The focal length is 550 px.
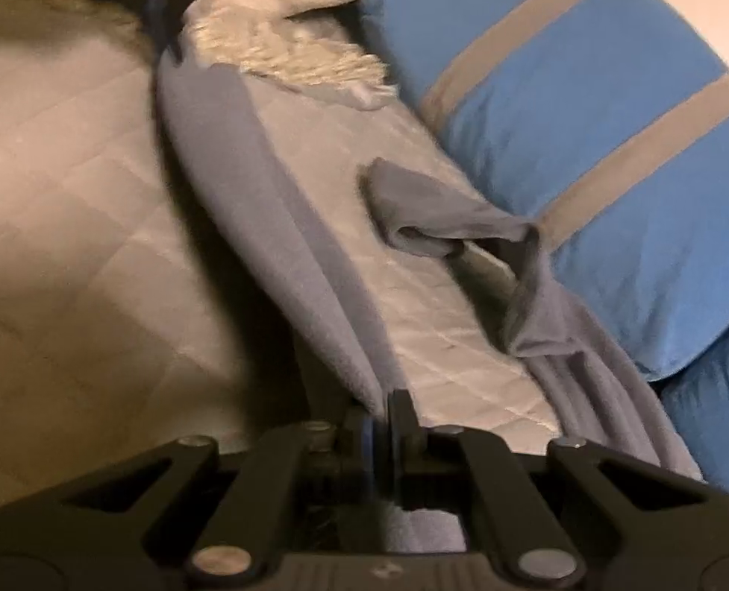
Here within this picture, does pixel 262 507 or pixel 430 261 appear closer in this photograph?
pixel 262 507

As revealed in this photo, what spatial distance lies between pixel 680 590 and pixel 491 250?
0.381 metres

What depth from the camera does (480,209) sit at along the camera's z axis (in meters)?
0.372

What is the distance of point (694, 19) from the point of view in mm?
749

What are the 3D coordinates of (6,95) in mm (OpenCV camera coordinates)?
(-205, -110, 252)

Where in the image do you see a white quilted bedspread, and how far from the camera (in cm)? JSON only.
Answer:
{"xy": [13, 211], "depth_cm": 20.6}

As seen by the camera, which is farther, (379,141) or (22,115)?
(379,141)

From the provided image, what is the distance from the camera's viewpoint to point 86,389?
177mm

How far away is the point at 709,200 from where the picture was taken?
1.535 feet

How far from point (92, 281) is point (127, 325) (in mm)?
25

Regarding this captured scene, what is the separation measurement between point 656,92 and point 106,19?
0.528 meters

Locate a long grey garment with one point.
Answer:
(253, 181)

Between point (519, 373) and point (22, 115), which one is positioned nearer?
point (22, 115)

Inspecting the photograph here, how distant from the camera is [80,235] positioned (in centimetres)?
22.1

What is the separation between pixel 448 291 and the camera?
1.327 ft

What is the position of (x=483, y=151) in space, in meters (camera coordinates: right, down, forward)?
(0.130, -0.158, 0.586)

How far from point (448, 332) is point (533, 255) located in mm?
75

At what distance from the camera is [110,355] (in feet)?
0.628

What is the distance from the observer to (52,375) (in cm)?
17.2
